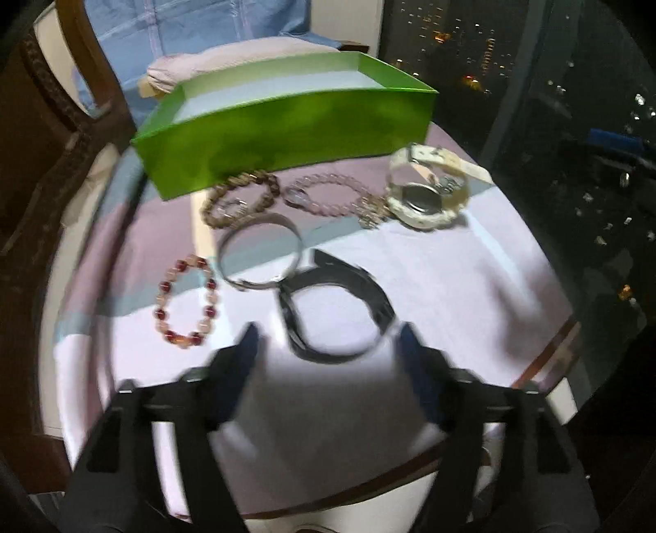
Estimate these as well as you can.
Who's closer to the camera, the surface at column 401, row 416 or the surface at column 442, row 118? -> surface at column 401, row 416
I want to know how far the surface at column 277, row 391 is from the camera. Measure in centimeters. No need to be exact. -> 12
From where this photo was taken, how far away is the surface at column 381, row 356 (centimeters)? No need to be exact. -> 13
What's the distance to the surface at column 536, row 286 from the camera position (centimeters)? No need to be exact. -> 15
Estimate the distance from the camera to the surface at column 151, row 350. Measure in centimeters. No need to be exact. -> 12
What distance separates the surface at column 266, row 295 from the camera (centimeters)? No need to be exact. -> 15
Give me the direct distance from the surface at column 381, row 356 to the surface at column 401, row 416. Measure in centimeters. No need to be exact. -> 4
